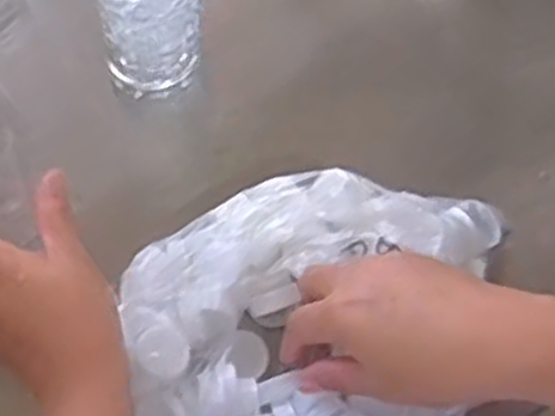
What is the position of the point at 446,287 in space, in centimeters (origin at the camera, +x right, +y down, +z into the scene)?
(8.0, 3.8, 43.7)

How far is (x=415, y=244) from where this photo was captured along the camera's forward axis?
0.507 meters

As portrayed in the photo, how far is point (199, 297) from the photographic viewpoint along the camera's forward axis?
0.500 metres

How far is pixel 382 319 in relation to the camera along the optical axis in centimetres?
43.0

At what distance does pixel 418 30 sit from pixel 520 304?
249mm

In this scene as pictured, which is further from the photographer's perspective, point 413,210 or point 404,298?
point 413,210

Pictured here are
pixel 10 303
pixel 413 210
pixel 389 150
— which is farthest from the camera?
pixel 389 150

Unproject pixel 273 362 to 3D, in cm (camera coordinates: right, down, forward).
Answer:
(-0.3, 9.1, 52.7)

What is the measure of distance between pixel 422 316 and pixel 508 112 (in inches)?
9.12

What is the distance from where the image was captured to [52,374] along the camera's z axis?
1.358ft

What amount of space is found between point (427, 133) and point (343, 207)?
10.5cm

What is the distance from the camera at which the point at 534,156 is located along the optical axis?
0.594 metres

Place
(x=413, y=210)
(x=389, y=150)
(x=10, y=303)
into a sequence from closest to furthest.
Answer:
(x=10, y=303)
(x=413, y=210)
(x=389, y=150)

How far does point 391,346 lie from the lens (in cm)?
42.9

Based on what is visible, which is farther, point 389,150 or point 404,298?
point 389,150

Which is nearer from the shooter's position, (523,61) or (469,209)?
(469,209)

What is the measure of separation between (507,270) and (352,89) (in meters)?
0.157

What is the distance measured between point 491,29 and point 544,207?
0.448 ft

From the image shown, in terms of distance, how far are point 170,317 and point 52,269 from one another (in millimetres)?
91

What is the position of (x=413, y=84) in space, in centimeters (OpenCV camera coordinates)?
(8.9, -8.3, 60.6)

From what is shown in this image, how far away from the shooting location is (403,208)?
1.713ft

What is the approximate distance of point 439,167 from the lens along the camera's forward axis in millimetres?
583

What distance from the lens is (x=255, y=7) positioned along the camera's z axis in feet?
2.232
